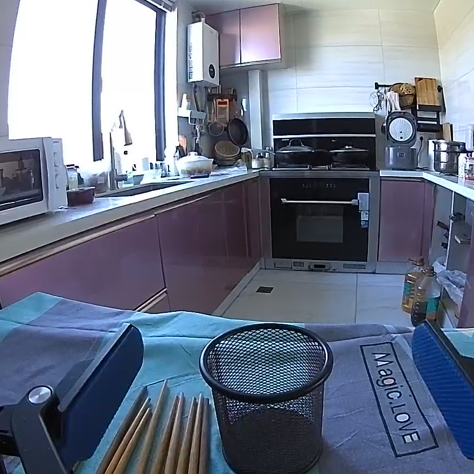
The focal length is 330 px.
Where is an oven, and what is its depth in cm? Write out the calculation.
Location: (319, 217)
Edges: (262, 220), (378, 221)
Span in pixels = sqrt((378 - 262)^2 + (221 - 220)^2) = 116 px
True span ≈ 90.6 cm
Depth = focal length * true span / span in pixels = 330 * 90.6 / 116 = 257.7 cm
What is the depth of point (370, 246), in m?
2.475
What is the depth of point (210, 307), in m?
1.753
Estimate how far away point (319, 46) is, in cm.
263.9
